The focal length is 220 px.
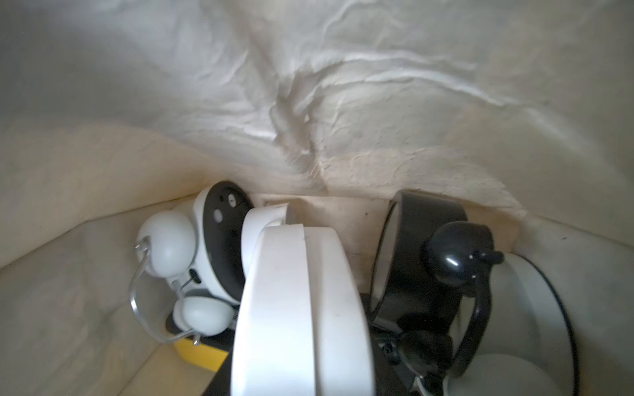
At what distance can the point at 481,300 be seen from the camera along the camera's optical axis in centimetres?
10.4

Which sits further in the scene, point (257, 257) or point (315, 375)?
point (257, 257)

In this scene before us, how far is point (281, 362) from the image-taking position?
6.4cm

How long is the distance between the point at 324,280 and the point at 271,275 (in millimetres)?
20

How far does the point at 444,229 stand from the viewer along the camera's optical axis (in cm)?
12.0

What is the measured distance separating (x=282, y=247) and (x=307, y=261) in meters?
0.012

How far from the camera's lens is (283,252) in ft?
0.298

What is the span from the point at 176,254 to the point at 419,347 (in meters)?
0.188

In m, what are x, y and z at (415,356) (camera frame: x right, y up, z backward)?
(0.068, -0.087, -0.140)

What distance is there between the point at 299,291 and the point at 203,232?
143 millimetres

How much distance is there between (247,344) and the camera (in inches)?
2.61

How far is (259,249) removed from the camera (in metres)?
0.093

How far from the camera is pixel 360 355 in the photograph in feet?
0.229

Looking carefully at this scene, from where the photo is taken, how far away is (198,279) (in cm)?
20.5

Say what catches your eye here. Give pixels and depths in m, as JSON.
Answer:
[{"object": "white twin-bell clock", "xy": [209, 247], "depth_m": 0.196}, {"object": "white alarm clock", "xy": [301, 309], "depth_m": 0.074}, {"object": "yellow block", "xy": [195, 353], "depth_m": 0.258}, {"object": "black twin-bell clock", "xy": [428, 247], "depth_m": 0.128}]

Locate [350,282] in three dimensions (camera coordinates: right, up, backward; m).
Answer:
(0.016, -0.027, -0.085)
